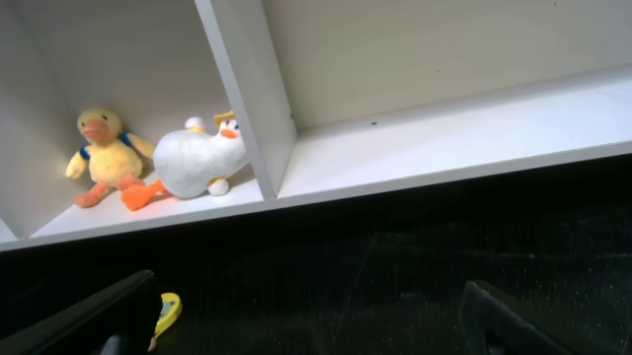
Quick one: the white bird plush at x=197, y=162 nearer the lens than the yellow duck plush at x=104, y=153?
Yes
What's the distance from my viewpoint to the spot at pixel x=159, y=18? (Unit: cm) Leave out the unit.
40.8
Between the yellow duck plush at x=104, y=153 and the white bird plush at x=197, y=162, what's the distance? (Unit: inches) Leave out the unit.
7.2
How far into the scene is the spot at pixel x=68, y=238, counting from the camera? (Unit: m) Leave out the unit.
0.371
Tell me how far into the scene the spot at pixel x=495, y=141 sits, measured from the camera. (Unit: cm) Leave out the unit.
32.2
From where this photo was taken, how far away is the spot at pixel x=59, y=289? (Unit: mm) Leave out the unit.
423
